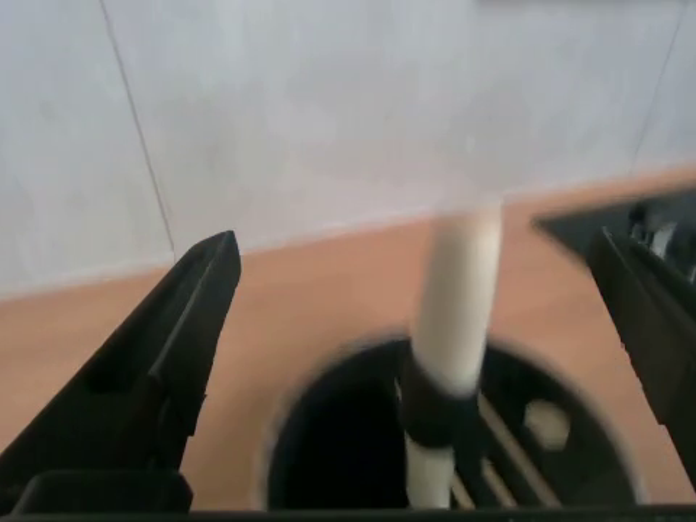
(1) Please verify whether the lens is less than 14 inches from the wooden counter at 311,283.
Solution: No.
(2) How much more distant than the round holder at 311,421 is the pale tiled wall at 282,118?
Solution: My estimate is 16.3 inches.
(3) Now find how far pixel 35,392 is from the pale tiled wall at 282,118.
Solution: Best guess: 16.0 inches.
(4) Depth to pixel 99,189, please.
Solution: About 23.5 inches from the camera.
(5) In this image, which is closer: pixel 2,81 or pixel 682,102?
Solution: Pixel 2,81, it seems.
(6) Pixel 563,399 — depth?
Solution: The depth is 8.3 inches.
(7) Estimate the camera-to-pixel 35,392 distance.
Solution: Estimated at 18.5 inches.
